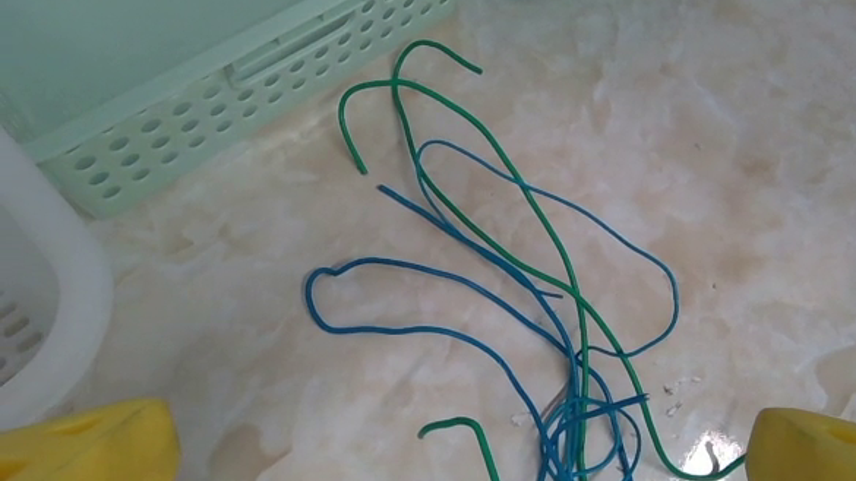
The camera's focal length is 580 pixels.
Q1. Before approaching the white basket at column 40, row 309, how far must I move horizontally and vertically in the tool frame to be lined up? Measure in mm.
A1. The sideways and vertical offset from the gripper's axis to the white basket at column 40, row 309 is 192 millimetres to the left and 77 millimetres down.

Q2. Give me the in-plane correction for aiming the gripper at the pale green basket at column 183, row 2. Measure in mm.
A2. That's 165 millimetres to the left and 41 millimetres up.

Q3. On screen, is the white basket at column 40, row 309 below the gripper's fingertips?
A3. No.

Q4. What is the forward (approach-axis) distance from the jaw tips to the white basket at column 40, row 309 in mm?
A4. 144 millimetres or so.

